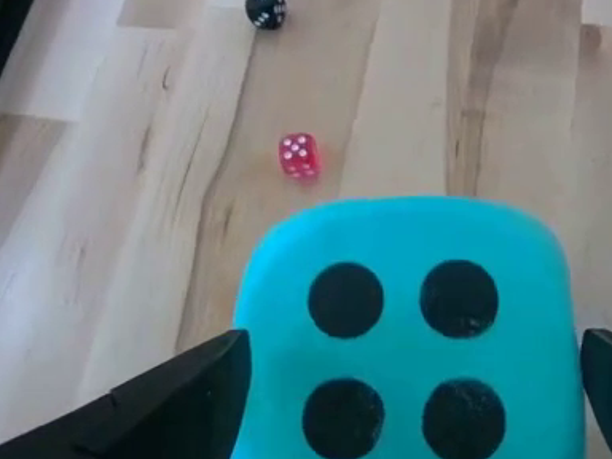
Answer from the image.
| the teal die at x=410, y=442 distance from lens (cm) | 10.6 |
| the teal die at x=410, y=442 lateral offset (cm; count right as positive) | -0.2 |
